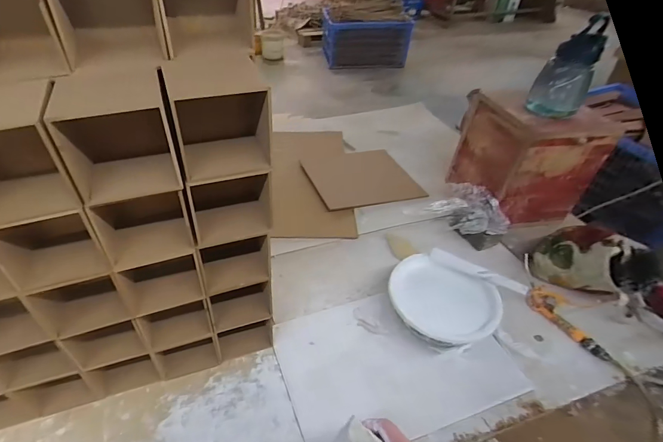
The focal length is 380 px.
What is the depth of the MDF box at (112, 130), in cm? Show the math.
Edges: (95, 74), (124, 200)
Physical size ≈ 15.2 cm
Apparent size = √((124 - 95)² + (200 - 74)²) = 129 px
Depth = focal length × physical size / apparent size = 380 × 15.2 / 129 = 44.8 cm
